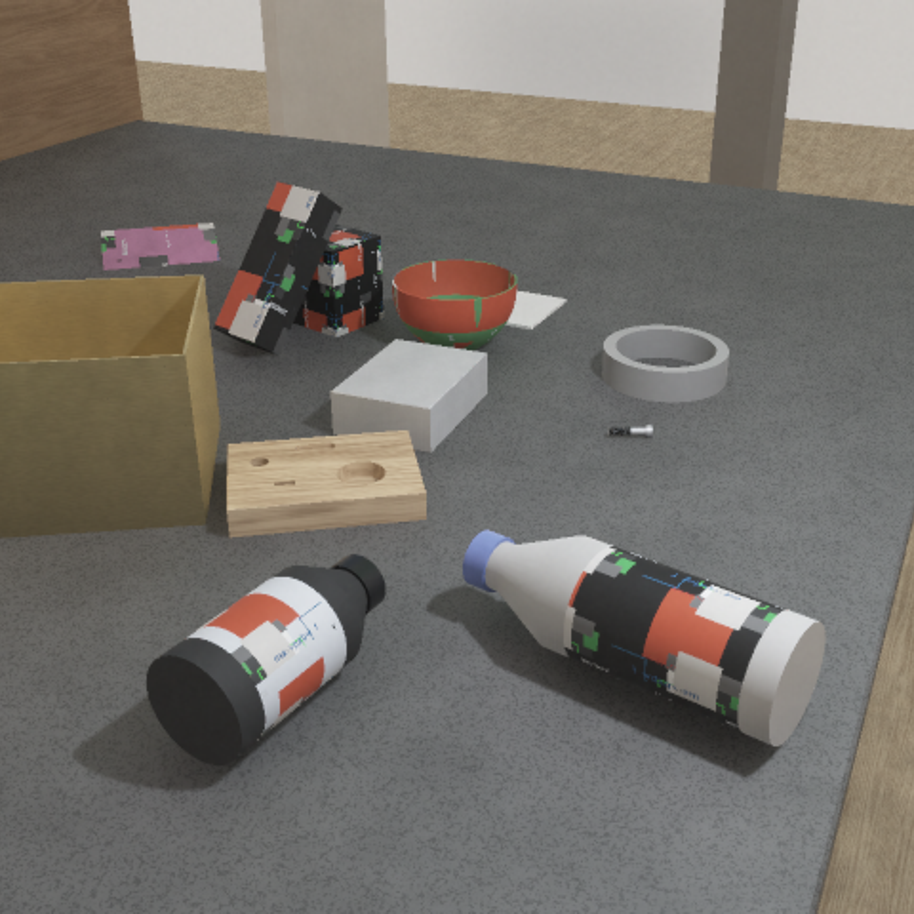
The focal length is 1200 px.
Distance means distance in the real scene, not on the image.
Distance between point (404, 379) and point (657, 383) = 186 millimeters
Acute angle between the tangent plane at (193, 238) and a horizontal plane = 21°
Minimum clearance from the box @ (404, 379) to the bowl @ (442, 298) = 37 millimeters
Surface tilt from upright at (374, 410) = 1°
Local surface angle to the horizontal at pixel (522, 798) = 0°
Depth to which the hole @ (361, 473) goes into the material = 11 millimeters
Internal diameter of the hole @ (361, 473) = 30 millimeters
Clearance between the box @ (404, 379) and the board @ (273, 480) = 7 millimeters
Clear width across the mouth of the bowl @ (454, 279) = 96 millimeters
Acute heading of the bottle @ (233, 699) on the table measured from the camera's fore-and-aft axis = 33°
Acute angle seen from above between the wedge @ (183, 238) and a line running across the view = 15°
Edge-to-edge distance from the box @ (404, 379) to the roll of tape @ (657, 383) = 93 millimeters
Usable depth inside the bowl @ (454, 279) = 50 millimeters
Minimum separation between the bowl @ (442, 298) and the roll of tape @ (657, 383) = 80 millimeters
